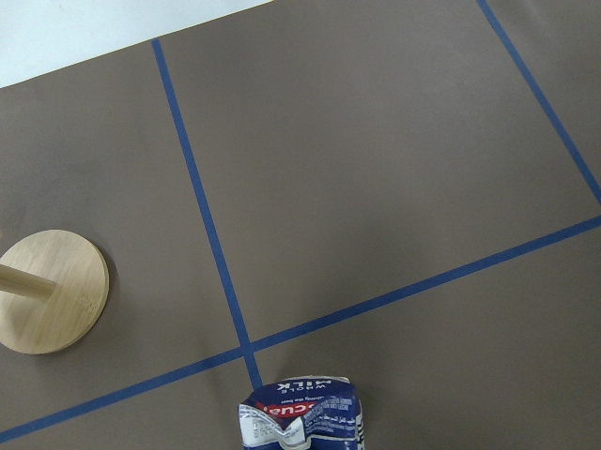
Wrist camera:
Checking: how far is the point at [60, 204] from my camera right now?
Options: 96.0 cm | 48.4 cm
48.4 cm

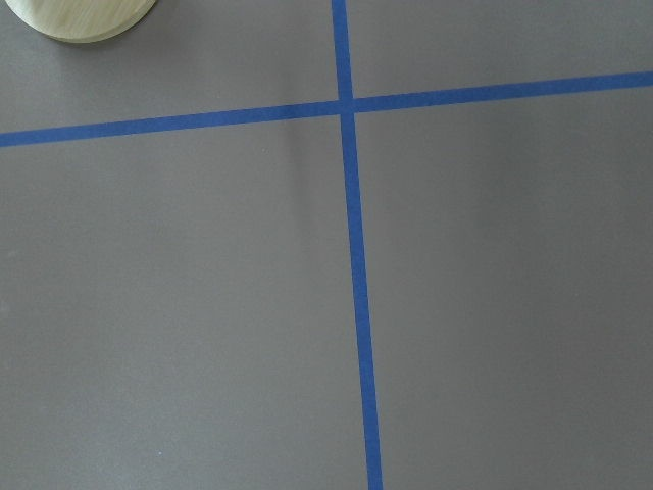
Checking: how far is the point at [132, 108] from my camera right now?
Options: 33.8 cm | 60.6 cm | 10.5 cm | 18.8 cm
33.8 cm

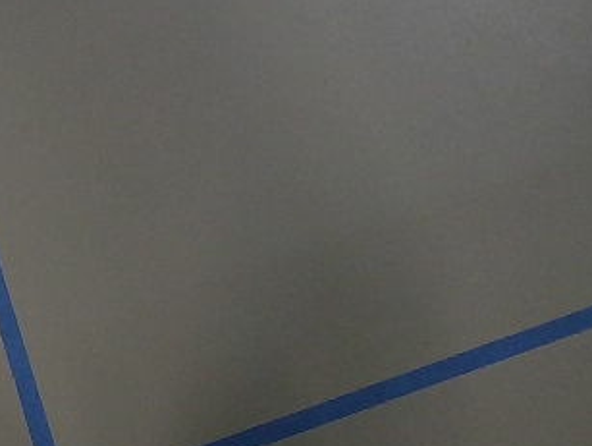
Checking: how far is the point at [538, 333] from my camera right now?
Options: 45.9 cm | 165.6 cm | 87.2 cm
45.9 cm

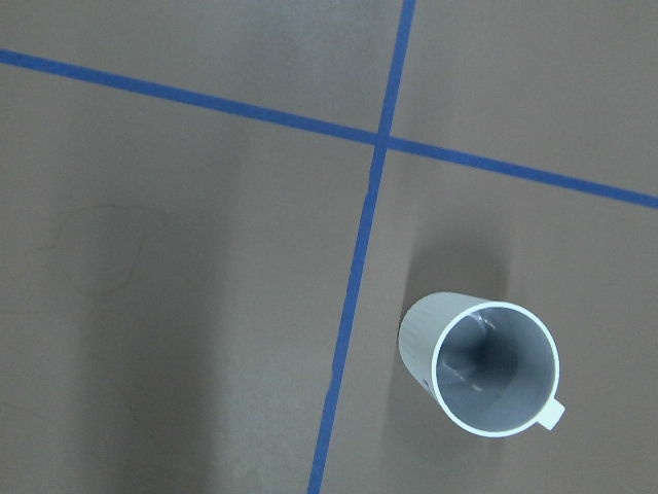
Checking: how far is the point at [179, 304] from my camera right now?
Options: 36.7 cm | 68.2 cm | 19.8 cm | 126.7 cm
36.7 cm

